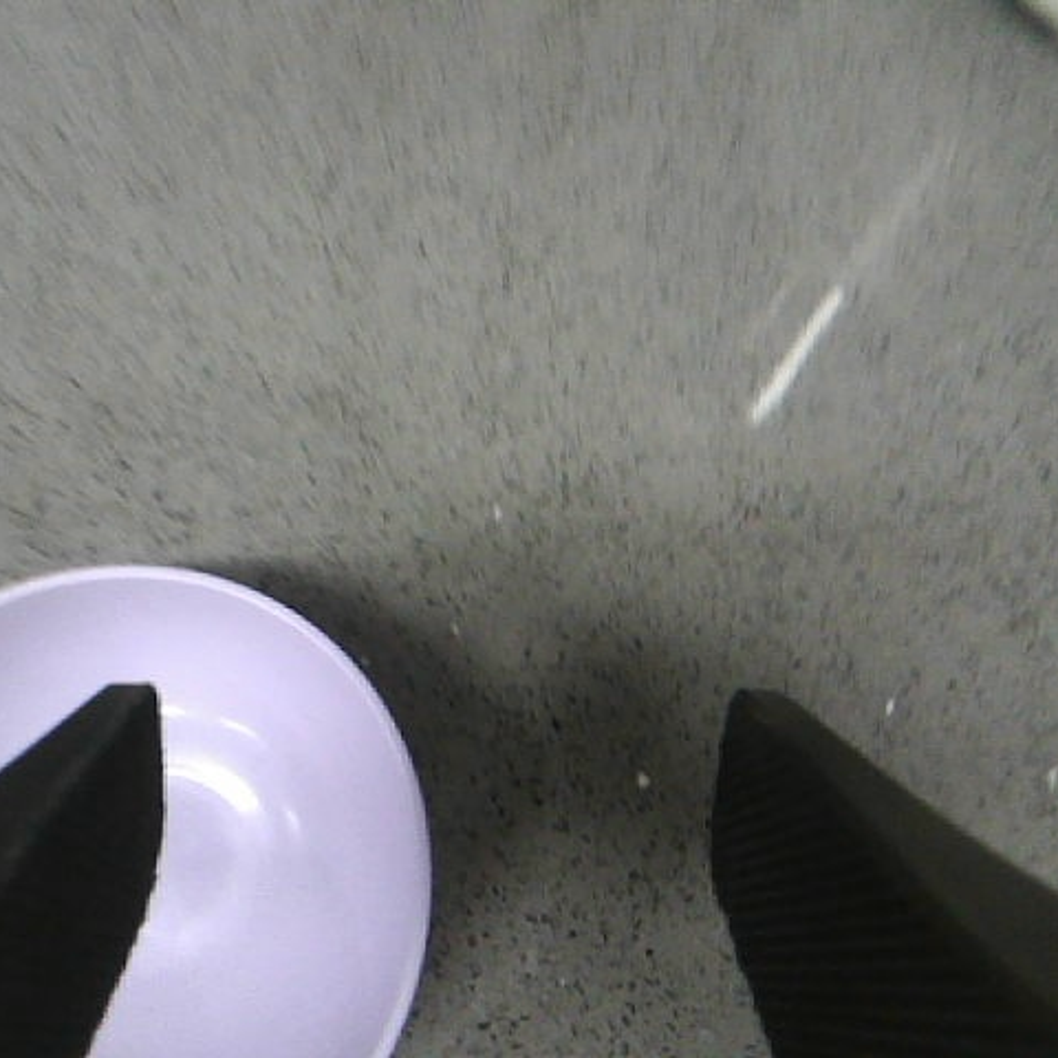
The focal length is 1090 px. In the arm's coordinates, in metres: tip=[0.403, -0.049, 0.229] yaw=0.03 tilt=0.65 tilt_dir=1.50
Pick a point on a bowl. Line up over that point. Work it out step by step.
Bowl: pixel (298, 882)
Spot straight below the gripper: (397, 787)
Offset right in the image ~ -0.022 m
Offset up in the image ~ -0.020 m
Image right, in the arm's axes = (cos(yaw), sin(yaw)) = (cos(0.03), sin(0.03)) = (1.000, 0.030)
Image up, in the arm's axes = (-sin(yaw), cos(yaw)) = (-0.030, 1.000)
Move = offset right * image right + offset up * image up = -0.022 * (1.000, 0.030) + (-0.020) * (-0.030, 1.000) = (-0.021, -0.021) m
Target = tip + move = (0.403, -0.049) + (-0.021, -0.021) = (0.382, -0.070) m
Length of the move = sqrt((-0.021)**2 + (-0.021)**2) = 0.030 m
Lined up before the move (within 0.02 m)? 0.030 >= 0.02, so no
